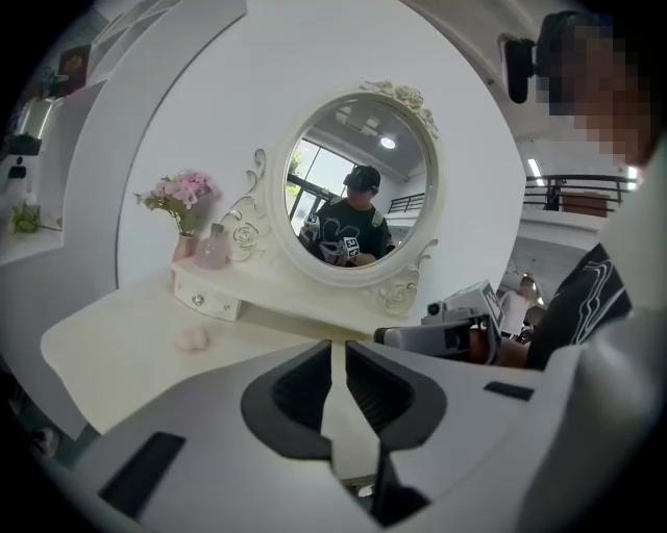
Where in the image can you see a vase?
(183, 248)

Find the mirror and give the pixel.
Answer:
(354, 198)

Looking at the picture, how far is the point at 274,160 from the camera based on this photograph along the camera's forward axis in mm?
325

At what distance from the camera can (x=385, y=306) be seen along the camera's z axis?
466 mm

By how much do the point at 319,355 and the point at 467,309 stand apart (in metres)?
0.17

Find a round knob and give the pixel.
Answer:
(197, 300)

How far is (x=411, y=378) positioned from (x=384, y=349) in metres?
0.04

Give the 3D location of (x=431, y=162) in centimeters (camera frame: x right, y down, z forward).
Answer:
(30.5, -33.0, 40.5)

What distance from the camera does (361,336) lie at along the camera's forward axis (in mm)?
460

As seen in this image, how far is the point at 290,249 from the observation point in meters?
0.38

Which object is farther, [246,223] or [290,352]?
[246,223]

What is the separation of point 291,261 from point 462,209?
23.97 inches

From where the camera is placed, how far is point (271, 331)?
0.33 metres

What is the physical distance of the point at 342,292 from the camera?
1.422 feet

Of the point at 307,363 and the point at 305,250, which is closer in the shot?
the point at 307,363

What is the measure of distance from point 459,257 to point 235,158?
30.97 inches

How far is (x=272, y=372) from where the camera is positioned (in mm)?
64

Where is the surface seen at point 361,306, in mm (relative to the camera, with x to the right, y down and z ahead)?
(71, 119, 446)

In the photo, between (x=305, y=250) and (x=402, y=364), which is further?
(x=305, y=250)

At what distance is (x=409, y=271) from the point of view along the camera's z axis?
452 mm
